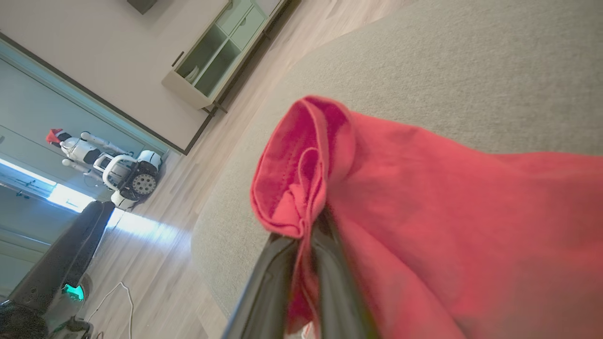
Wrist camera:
the point at (237, 14) distance from viewpoint (cm) = 198.1
the point at (435, 55)–the point at (134, 194) distance (cm) = 270.1
direct distance the point at (395, 33)–the point at (397, 51) (cm) = 4.9
the point at (395, 33)-to-point at (70, 137) depth gap (cm) = 177.8
